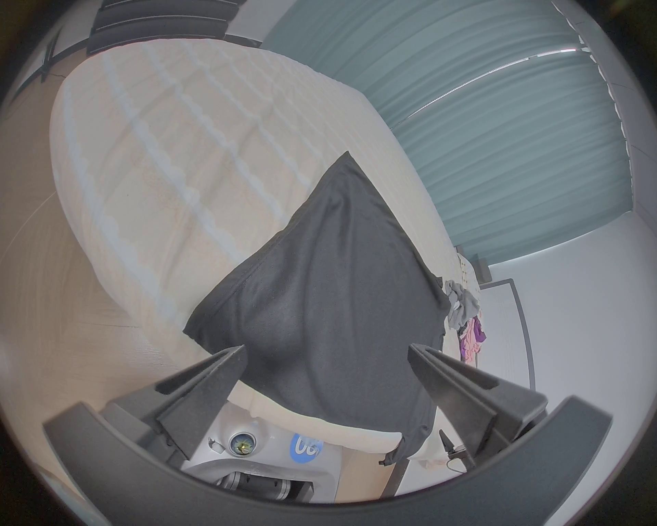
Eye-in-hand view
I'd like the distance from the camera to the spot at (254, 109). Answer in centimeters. approx. 21.8 cm
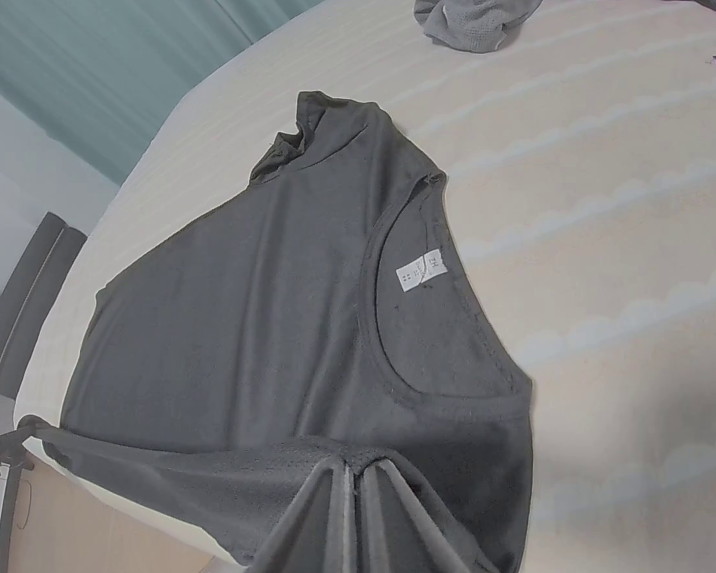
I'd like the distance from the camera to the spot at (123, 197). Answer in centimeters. approx. 86.7 cm
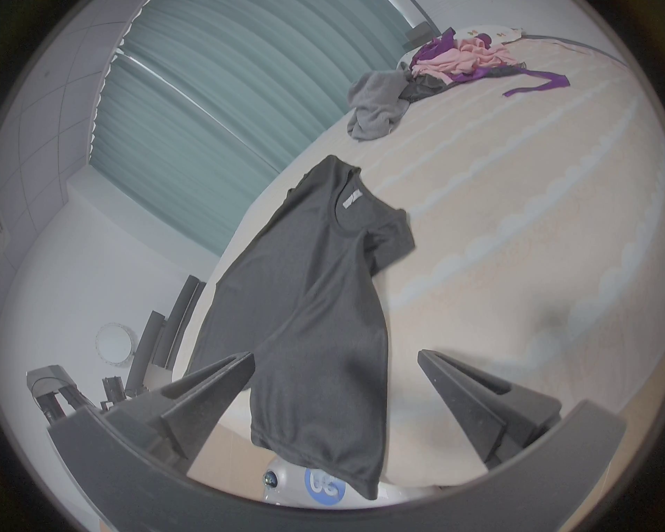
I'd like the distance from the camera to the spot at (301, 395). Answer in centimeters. approx. 13.1 cm
